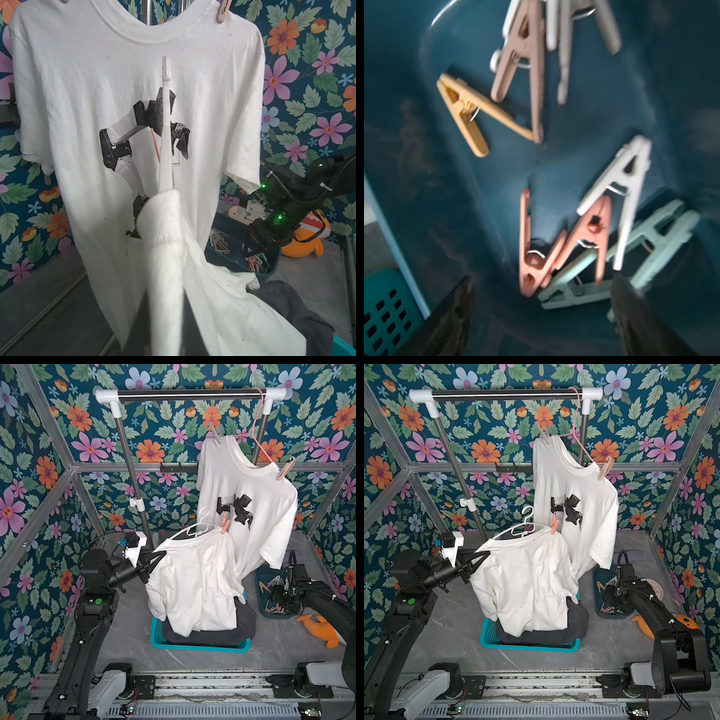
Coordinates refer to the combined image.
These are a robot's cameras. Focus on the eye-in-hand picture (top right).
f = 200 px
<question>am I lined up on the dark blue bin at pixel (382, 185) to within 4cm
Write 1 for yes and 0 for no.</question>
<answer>0</answer>
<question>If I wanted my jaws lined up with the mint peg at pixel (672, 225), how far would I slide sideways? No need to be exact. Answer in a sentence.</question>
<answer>Laterally, the mint peg at pixel (672, 225) lies away from the gripper tips by 8cm right.</answer>
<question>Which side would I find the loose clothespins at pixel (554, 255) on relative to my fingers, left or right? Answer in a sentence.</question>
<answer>In the photo, the loose clothespins at pixel (554, 255) is found to the right of the gripper.</answer>
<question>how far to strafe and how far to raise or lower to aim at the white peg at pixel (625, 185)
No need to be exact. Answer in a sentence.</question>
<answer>The in-plane displacement between the gripper axis and the white peg at pixel (625, 185) amounts to 5cm right and 3cm up.</answer>
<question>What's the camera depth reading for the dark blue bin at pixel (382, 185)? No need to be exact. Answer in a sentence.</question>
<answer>From the viewpoint of this photo, the dark blue bin at pixel (382, 185) is 11cm away.</answer>
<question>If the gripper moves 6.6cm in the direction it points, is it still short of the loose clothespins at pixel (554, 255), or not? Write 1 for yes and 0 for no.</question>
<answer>0</answer>
